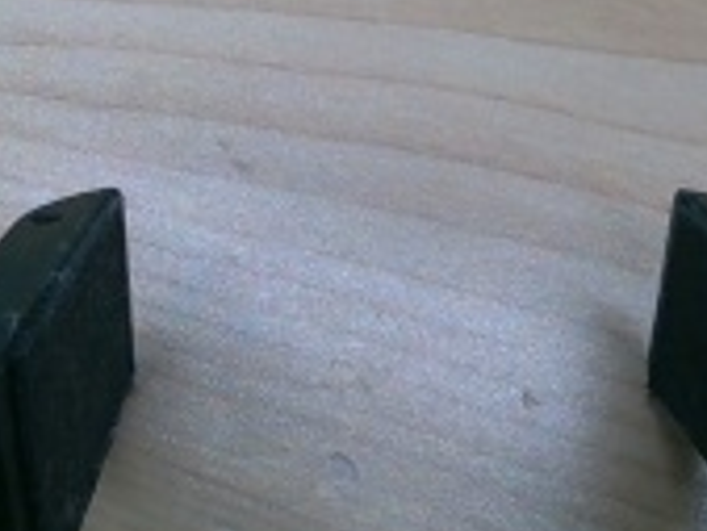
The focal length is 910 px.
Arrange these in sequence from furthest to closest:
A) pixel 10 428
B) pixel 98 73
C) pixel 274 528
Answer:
pixel 98 73 → pixel 274 528 → pixel 10 428

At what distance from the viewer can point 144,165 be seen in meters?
0.123

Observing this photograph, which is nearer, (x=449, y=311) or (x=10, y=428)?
(x=10, y=428)

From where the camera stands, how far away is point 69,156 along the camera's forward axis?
4.84 inches

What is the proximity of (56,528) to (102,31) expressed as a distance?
83 mm

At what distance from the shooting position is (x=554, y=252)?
0.390ft

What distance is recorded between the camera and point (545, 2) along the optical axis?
13.7cm

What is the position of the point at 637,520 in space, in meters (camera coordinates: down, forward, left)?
(0.029, 0.105, -0.032)

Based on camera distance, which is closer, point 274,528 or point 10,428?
point 10,428

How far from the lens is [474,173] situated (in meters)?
0.124

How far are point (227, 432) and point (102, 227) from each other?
0.033 metres

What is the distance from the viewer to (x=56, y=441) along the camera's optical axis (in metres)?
0.072

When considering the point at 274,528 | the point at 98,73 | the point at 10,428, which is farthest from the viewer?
the point at 98,73

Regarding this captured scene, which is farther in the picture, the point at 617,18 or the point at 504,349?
the point at 617,18

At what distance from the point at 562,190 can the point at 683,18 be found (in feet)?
0.121

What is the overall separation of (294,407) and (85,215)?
0.121 feet

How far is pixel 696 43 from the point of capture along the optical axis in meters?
0.134

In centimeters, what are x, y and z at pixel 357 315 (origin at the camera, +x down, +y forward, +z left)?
(0.6, 11.4, 0.0)

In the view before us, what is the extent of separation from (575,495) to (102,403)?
0.179ft

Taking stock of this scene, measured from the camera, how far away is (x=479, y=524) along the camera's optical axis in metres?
0.104

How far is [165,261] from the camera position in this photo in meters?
0.117

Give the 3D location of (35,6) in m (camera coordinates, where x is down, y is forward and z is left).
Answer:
(-0.039, 0.134, 0.048)

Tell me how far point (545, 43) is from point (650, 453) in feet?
0.198
